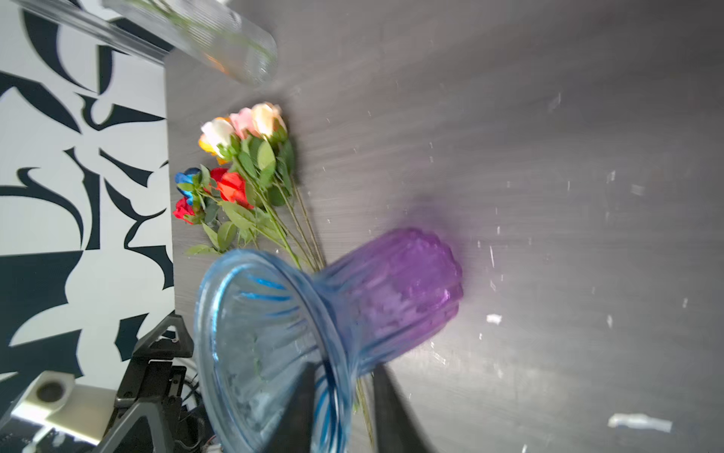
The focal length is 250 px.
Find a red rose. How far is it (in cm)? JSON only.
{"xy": [230, 183], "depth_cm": 41.3}
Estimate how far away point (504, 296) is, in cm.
24.5
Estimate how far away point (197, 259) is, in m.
0.591
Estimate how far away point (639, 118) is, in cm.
19.3
